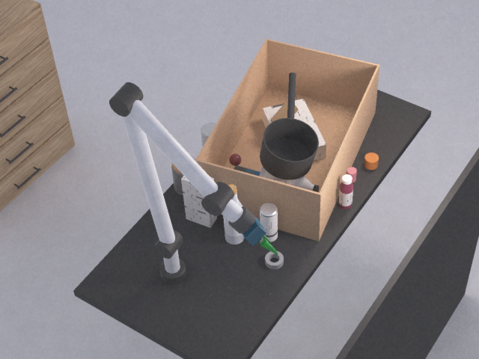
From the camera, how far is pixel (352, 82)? 3.20 m.
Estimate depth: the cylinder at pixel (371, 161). 3.07 m.
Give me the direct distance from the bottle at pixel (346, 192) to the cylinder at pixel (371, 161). 0.20 m.
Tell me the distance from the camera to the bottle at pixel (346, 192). 2.93 m.
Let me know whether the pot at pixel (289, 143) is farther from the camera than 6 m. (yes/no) No.
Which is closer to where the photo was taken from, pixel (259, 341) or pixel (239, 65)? Pixel (259, 341).
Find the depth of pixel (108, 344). 3.77 m.
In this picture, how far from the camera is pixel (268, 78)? 3.34 m.
